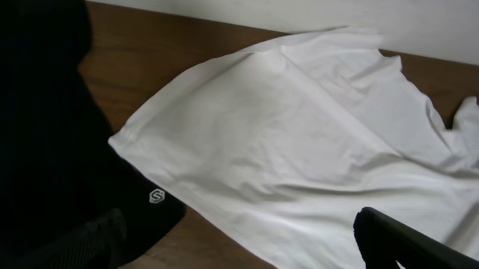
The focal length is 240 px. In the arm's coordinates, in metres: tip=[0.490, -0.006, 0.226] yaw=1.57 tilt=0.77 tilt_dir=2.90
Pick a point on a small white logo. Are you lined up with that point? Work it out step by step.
Small white logo: pixel (157, 194)
Going straight down, the gripper lands at: (197, 209)
Gap right in the image ≈ -0.050 m
Gap up in the image ≈ 0.017 m
Image right, in the arm's axes = (cos(yaw), sin(yaw)) = (cos(1.57), sin(1.57)) = (0.001, 1.000)
Image up, in the arm's axes = (-sin(yaw), cos(yaw)) = (-1.000, 0.001)
Move = gap right · image right + gap up · image up = -0.050 · (0.001, 1.000) + 0.017 · (-1.000, 0.001) = (-0.017, -0.050) m
Goal = tip + move = (0.490, -0.006) + (-0.017, -0.050) = (0.473, -0.056) m
Length of the move = √((-0.017)² + (-0.050)²) = 0.053 m
Lined up (within 0.02 m)? 0.053 ≥ 0.02, so no
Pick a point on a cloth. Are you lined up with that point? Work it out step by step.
Cloth: pixel (292, 135)
Going straight down, the gripper lands at: (197, 209)
Gap right in the image ≈ 0.135 m
Gap up in the image ≈ 0.108 m
Image right, in the arm's axes = (cos(yaw), sin(yaw)) = (cos(1.57), sin(1.57)) = (0.001, 1.000)
Image up, in the arm's axes = (-sin(yaw), cos(yaw)) = (-1.000, 0.001)
Move = gap right · image right + gap up · image up = 0.135 · (0.001, 1.000) + 0.108 · (-1.000, 0.001) = (-0.108, 0.135) m
Goal = tip + move = (0.490, -0.006) + (-0.108, 0.135) = (0.382, 0.129) m
Length of the move = √((-0.108)² + 0.135²) = 0.173 m
Lined up (within 0.02 m)? 0.173 ≥ 0.02, so no
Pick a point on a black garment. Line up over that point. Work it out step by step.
Black garment: pixel (67, 179)
Going straight down, the gripper lands at: (197, 209)
Gap right in the image ≈ -0.148 m
Gap up in the image ≈ 0.030 m
Image right, in the arm's axes = (cos(yaw), sin(yaw)) = (cos(1.57), sin(1.57)) = (0.001, 1.000)
Image up, in the arm's axes = (-sin(yaw), cos(yaw)) = (-1.000, 0.001)
Move = gap right · image right + gap up · image up = -0.148 · (0.001, 1.000) + 0.030 · (-1.000, 0.001) = (-0.030, -0.148) m
Goal = tip + move = (0.490, -0.006) + (-0.030, -0.148) = (0.460, -0.154) m
Length of the move = √((-0.030)² + (-0.148)²) = 0.151 m
Lined up before moving (within 0.02 m)? 0.151 ≥ 0.02, so no
